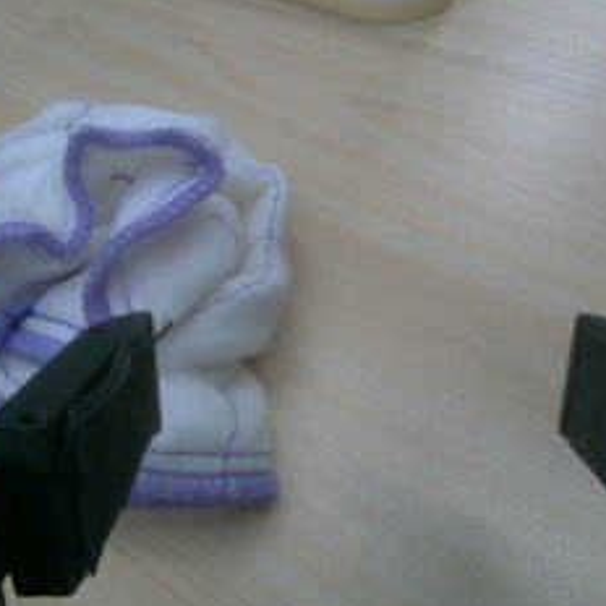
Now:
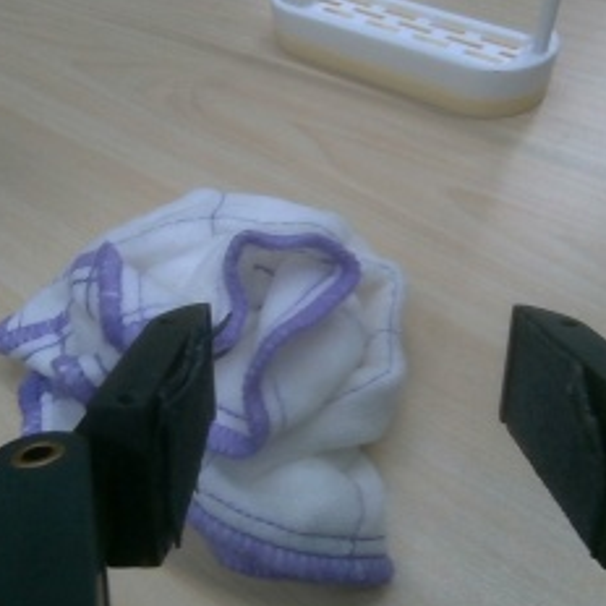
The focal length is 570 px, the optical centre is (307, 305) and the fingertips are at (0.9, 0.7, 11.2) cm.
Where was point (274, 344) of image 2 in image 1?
[117, 247]
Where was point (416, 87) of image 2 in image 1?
out of view
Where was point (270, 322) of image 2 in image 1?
[119, 228]
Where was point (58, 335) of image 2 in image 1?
out of view
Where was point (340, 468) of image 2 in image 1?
[216, 384]
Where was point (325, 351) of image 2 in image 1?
[186, 257]
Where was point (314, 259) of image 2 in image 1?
[178, 163]
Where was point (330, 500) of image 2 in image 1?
[197, 415]
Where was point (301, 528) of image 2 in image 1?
[164, 447]
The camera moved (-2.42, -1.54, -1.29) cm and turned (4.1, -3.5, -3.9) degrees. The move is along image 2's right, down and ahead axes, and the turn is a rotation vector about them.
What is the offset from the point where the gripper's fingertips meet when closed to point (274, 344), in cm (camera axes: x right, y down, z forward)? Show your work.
Match in image 1: (117, 247)
Lens distortion: small
With the camera's turn undone = (117, 247) rotated by (-4.1, 3.5, 3.9) degrees = (159, 277)
Shift in x = 159 - 274 = -115 px
Pixels from centre = 159 - 307 = -148 px
Depth = (focal length · move right - pixels from centre · move ahead) / shift = (570 · (-2.42) - (-148) · (-1.29)) / (-115) = (-1379.4 - 190.92) / (-115) = -1570.32 / (-115) = 13.7 cm
Right of the camera = (x - centre x) · depth / focal length = (274 - 307) · 13.7 / 570 = -0.8 cm
Down from the camera = (y - centre y) · depth / focal length = (344 - 305) · 13.7 / 570 = 0.9 cm
From the fingertips = (right, down, depth) - fingertips = (-0.8, 0.9, 13.7) - (0.9, 0.7, 11.2) = (-1.7, 0.2, 2.5) cm
Is that point where the fingertips would close? no
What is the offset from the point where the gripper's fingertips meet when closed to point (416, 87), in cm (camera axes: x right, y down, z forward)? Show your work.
Match in image 1: out of view, so can't triangulate
Depth ≈ 28.6 cm
Right of the camera = (x - centre x) · depth / focal length = (416 - 307) · 28.6 / 570 = 5.5 cm
Down from the camera = (y - centre y) · depth / focal length = (87 - 305) · 28.6 / 570 = -10.9 cm
From the fingertips = (right, down, depth) - fingertips = (5.5, -10.9, 28.6) - (0.9, 0.7, 11.2) = (4.6, -11.6, 17.4) cm
Is that point where the fingertips would close? no
